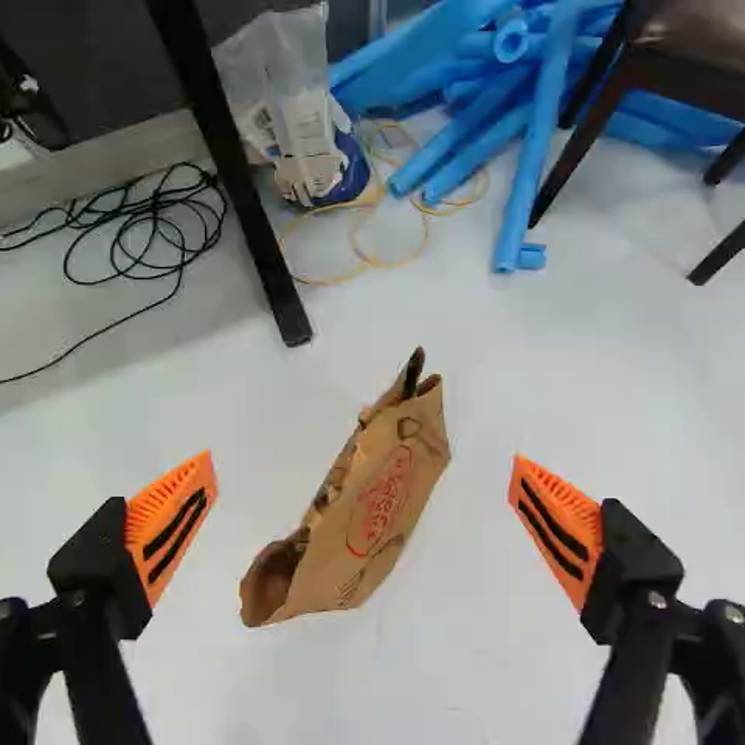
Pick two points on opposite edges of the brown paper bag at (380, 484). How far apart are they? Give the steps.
True size ≈ 33.4 cm
Edges: (282, 619), (442, 401)
Size in the image = √((442 − 282)² + (619 − 401)²) = 270 px
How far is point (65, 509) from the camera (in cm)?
73.8
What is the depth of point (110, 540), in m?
0.117
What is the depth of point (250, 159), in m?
0.919
